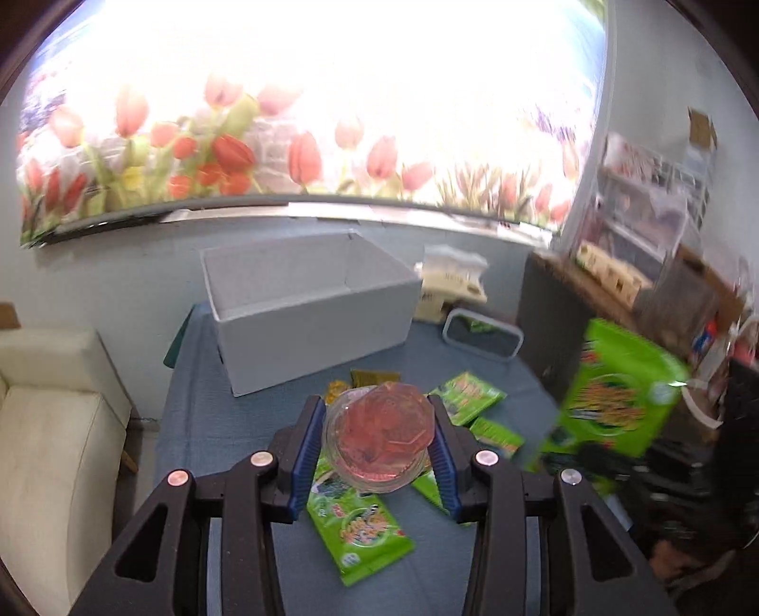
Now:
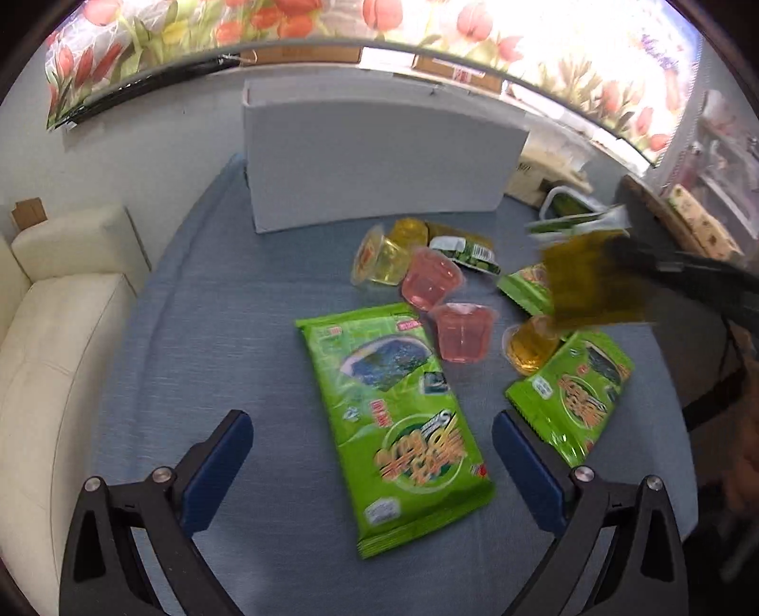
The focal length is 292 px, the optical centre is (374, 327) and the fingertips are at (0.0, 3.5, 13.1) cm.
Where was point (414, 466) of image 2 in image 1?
[361, 535]
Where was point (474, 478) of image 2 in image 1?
[397, 537]
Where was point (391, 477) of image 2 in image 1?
[350, 542]
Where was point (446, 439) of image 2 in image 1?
[376, 519]
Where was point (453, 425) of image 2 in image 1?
[379, 512]
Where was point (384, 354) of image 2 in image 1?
[334, 478]
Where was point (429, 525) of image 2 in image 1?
[378, 565]
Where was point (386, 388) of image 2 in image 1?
[338, 497]
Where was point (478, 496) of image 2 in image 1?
[402, 547]
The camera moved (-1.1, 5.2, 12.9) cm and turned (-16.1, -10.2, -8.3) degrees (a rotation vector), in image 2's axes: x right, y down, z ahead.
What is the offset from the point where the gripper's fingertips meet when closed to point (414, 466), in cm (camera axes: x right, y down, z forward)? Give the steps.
In image 1: (361, 535)
Lens distortion: too large to triangulate
Depth: about 13.4 cm
Right of the camera: about 2.0 cm
Down from the camera: about 6.9 cm
From the fingertips = (right, down, depth) - fingertips = (2.0, 6.9, 13.4) - (0.0, 3.5, 13.1) = (2.0, 3.4, 0.3) cm
Between the fingers? no
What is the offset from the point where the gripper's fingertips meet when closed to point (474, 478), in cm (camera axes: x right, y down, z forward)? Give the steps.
In image 1: (397, 537)
Lens distortion: too large to triangulate
Depth: about 13.2 cm
Right of the camera: about 5.2 cm
Down from the camera: about 7.9 cm
From the fingertips = (right, down, depth) - fingertips = (5.2, 7.9, 13.2) - (0.0, 3.5, 13.1) = (5.2, 4.4, 0.1) cm
Between the fingers? no
